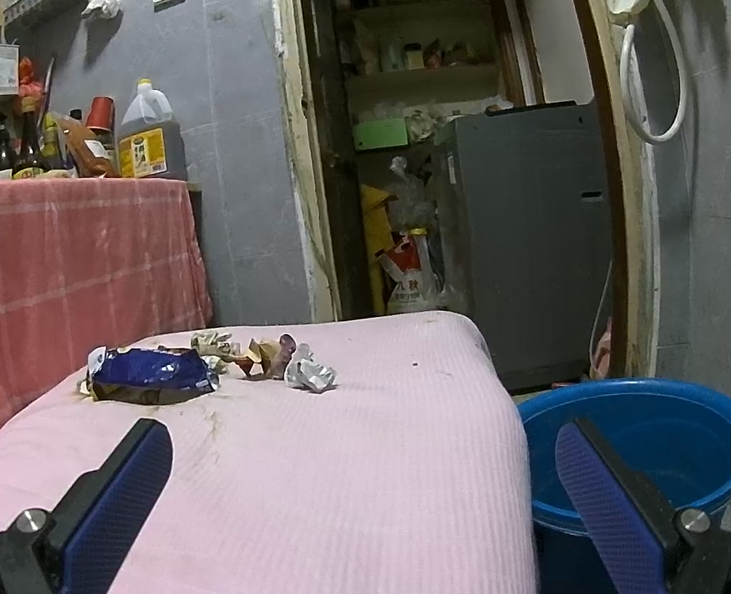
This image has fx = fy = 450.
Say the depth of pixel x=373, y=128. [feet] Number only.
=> 6.3
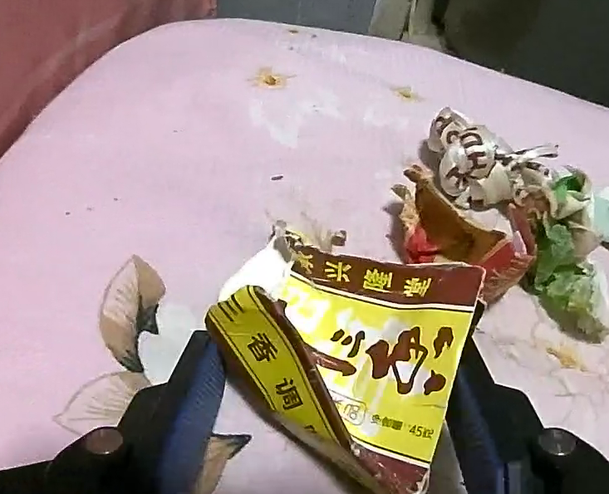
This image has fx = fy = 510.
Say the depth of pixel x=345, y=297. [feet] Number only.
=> 0.4
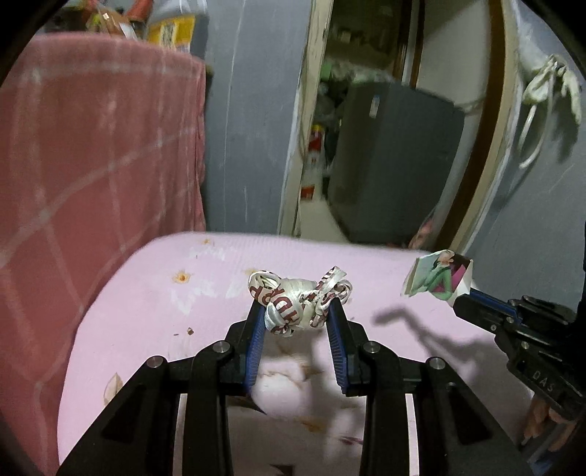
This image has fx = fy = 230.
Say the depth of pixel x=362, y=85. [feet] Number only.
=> 2.9
